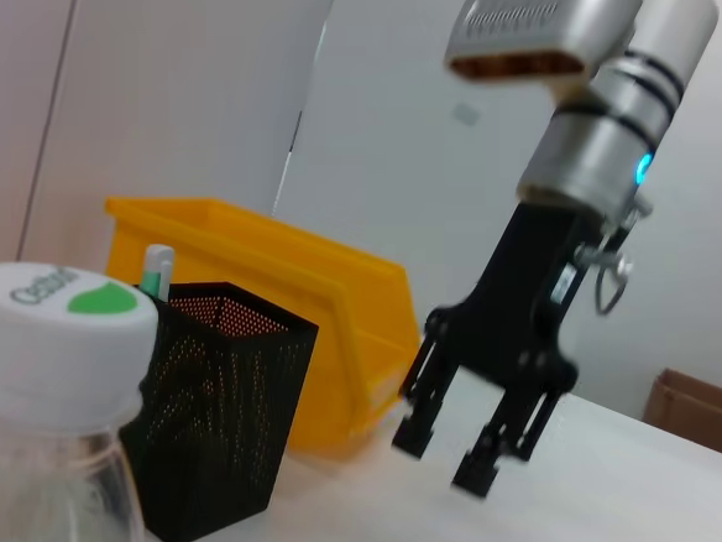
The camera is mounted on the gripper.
**Need to know the nearer one: pixel (484, 297) or pixel (571, 474).**
Comparing how far pixel (484, 297) and pixel (571, 474) are from the camera, the nearer is pixel (484, 297).

**From the camera, how far is pixel (183, 480)?**
Judging by eye, pixel (183, 480) is 14.2 inches from the camera.

**depth from camera for pixel (658, 298)**
The distance between the camera and pixel (658, 298) comes out to 102.9 inches.

**Could you estimate how far pixel (694, 536) is from the camera?**
Pixel (694, 536) has a depth from the camera of 22.1 inches.

**the depth at pixel (156, 130)?**
Relative to the camera, pixel (156, 130) sits at a depth of 26.7 inches.

**distance pixel (694, 536) and pixel (571, 474)**
A straight line from pixel (694, 536) to pixel (571, 474) would be 3.8 inches long.

